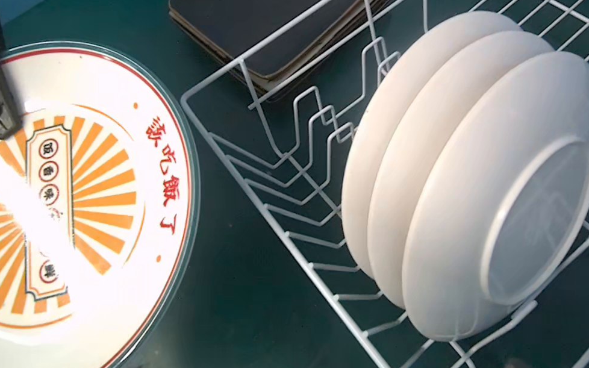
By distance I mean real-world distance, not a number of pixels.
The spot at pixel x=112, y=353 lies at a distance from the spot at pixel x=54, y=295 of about 0.055m.
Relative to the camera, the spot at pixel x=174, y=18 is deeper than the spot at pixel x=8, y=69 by 0.272m.
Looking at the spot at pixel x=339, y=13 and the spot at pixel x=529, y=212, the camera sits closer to the spot at pixel x=529, y=212.
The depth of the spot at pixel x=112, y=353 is 0.216m.
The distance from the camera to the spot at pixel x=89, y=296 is 0.237m.
